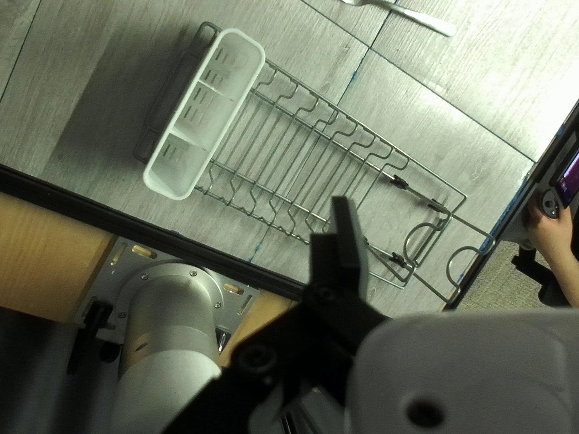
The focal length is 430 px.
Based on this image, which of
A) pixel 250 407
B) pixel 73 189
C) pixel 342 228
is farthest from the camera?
pixel 73 189

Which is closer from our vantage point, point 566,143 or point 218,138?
point 218,138

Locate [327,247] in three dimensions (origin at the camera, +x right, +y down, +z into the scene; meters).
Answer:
(0.011, 0.009, 0.128)

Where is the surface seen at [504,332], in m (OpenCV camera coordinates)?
(0.038, 0.020, 0.076)

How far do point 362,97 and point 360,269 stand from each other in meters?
0.435

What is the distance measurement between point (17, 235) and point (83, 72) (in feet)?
0.627

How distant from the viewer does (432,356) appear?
73 mm

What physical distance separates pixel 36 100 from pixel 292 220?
300 millimetres

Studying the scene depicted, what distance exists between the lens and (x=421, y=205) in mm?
578

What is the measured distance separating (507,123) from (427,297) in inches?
10.43

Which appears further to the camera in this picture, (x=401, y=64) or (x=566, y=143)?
(x=566, y=143)

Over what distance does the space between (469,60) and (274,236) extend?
323 millimetres

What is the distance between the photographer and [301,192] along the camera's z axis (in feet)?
1.743

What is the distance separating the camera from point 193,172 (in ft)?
1.335

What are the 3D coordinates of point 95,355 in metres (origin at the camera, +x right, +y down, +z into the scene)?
(-0.242, 0.173, 0.548)

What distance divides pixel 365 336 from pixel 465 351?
1.9 centimetres

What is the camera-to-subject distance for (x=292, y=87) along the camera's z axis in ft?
1.602

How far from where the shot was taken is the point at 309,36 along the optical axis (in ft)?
1.555

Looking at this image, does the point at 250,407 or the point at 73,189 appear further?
the point at 73,189

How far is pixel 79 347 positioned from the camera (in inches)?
20.48

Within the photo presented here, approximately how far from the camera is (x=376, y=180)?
0.551 m

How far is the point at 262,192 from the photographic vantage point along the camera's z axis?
20.49 inches

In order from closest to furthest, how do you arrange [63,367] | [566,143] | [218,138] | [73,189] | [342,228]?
[342,228] < [218,138] < [73,189] < [63,367] < [566,143]
